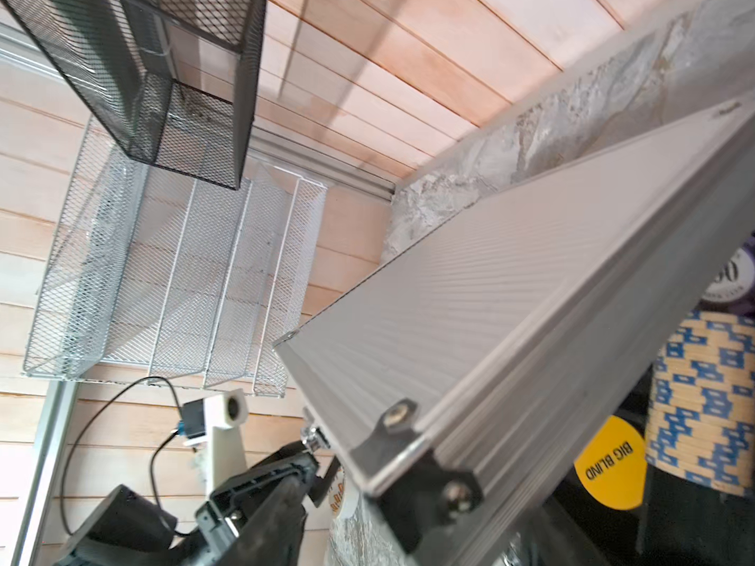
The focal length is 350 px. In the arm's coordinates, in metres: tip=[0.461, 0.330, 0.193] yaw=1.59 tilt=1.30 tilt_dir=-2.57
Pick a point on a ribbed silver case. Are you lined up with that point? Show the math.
Ribbed silver case: pixel (510, 325)
Where the gripper would land if lowered vertically: (733, 504)
Gap right in the picture ≈ 0.039 m (measured parallel to the ground, though from here the point appears left of the landing spot)
Gap up in the picture ≈ 0.033 m
Picture right, in the arm's axes = (cos(yaw), sin(yaw)) = (cos(1.59), sin(1.59)) = (-0.019, 1.000)
Picture up, in the arm's axes = (-sin(yaw), cos(yaw)) = (-1.000, -0.019)
Move = gap right × picture right + gap up × picture up = 0.039 × (-0.019, 1.000) + 0.033 × (-1.000, -0.019) = (-0.034, 0.038) m
Goal = tip + move = (0.461, 0.330) + (-0.034, 0.038) = (0.427, 0.368) m
Length of the move = √((-0.034)² + 0.038²) = 0.051 m
Lined up (within 0.02 m)? 0.051 ≥ 0.02, so no
